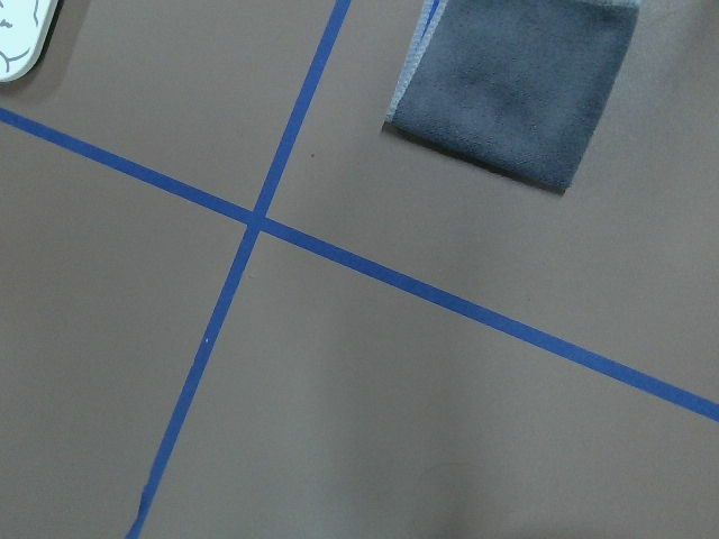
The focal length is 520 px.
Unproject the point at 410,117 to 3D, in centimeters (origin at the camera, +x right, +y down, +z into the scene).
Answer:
(3.2, -9.6, 33.1)

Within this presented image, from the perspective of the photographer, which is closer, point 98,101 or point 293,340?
point 293,340

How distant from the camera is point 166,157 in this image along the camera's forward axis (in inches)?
14.80

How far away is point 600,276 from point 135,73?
13.87 inches

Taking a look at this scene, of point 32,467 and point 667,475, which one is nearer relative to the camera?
point 667,475

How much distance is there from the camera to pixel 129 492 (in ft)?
1.259

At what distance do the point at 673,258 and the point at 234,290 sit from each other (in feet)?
0.940

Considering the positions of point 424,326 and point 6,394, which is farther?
point 6,394

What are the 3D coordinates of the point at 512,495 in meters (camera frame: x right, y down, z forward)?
(0.098, 0.148, 0.336)

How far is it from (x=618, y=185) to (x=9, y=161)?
0.439 m

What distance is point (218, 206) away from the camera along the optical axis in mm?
369

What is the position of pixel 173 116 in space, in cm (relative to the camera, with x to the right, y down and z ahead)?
(-13.5, -11.0, 37.5)

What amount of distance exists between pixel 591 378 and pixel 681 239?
0.101 m

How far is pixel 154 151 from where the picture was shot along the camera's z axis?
0.378 m

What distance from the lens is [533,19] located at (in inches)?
12.67

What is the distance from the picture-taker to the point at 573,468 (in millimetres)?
329

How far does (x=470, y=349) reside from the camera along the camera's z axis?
1.115 feet

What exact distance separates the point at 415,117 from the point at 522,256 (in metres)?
0.113

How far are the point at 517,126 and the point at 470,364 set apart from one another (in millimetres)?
155

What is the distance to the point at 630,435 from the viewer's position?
0.323 m

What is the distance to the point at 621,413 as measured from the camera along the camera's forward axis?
324mm
